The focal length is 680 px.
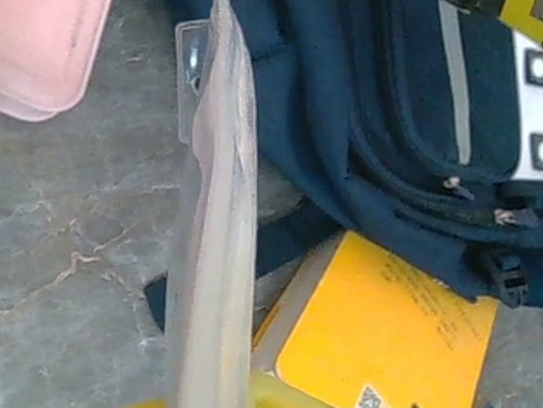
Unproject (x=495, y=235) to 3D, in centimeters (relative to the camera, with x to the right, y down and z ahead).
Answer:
(13.2, 1.8, 42.8)

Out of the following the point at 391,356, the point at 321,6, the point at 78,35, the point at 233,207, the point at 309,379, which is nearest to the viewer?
the point at 233,207

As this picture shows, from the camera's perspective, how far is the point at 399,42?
0.341m

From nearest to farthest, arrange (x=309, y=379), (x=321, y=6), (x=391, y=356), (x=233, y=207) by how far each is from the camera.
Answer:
(x=233, y=207) → (x=321, y=6) → (x=309, y=379) → (x=391, y=356)

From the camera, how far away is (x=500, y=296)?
1.403 feet

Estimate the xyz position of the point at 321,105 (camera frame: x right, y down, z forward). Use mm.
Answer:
(23, -47, 324)

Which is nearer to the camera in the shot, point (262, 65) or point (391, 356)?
point (262, 65)

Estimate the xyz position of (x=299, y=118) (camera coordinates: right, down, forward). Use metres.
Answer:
(0.013, -0.042, 0.340)

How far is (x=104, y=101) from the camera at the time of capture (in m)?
0.323

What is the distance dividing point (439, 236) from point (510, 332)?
18.9 cm

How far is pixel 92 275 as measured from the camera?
309 millimetres

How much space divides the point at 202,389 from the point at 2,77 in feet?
0.742

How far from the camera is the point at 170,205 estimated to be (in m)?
0.343

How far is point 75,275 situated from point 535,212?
0.984ft

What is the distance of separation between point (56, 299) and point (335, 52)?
0.168m

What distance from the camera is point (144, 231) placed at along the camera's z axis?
33.1cm

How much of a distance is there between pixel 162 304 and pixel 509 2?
20.9 cm

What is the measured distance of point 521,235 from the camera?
0.448 meters

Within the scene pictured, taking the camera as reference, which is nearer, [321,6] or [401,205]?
[321,6]

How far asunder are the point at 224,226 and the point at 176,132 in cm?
27.7

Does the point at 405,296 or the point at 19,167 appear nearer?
the point at 19,167

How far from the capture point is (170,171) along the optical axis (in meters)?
0.346

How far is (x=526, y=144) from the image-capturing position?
42.8 cm
